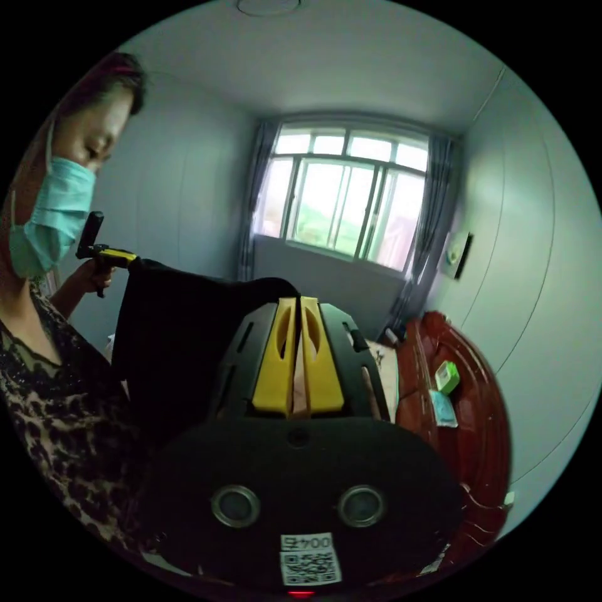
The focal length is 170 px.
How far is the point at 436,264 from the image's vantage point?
2.200 m

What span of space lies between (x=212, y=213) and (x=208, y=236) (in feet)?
1.336

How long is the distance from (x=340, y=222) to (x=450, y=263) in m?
1.863

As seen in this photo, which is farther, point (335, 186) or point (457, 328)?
point (335, 186)

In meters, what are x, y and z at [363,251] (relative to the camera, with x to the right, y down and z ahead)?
(1.024, -0.928, 2.814)

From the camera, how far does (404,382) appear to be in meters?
1.454

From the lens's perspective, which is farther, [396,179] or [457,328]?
[396,179]

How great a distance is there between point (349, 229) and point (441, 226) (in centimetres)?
151.6

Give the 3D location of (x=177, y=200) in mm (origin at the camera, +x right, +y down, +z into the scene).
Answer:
(-1851, -1528, 1898)

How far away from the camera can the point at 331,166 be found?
244.1cm

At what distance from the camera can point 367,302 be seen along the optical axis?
2.928 m

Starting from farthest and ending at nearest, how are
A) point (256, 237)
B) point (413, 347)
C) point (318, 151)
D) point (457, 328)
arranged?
point (256, 237), point (318, 151), point (413, 347), point (457, 328)

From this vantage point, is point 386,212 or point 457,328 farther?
point 386,212

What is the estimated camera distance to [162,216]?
1.811 meters

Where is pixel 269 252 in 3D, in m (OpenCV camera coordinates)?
(-0.666, -1.039, 3.307)

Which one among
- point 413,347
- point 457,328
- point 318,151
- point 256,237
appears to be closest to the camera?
point 457,328

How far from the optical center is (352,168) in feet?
7.661

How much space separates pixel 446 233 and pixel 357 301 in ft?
6.131

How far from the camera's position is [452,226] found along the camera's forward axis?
185.0 cm

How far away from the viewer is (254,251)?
345.6 centimetres

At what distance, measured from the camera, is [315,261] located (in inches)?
118.90

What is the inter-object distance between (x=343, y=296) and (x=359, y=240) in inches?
39.87

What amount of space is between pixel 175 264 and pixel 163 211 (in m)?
0.885
